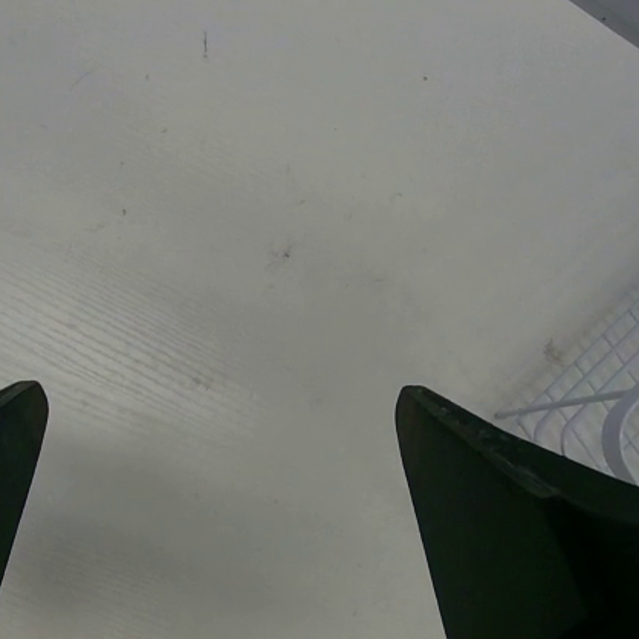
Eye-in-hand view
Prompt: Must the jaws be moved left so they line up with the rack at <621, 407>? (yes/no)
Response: no

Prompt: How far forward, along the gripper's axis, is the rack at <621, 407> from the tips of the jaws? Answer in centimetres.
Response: 6.2

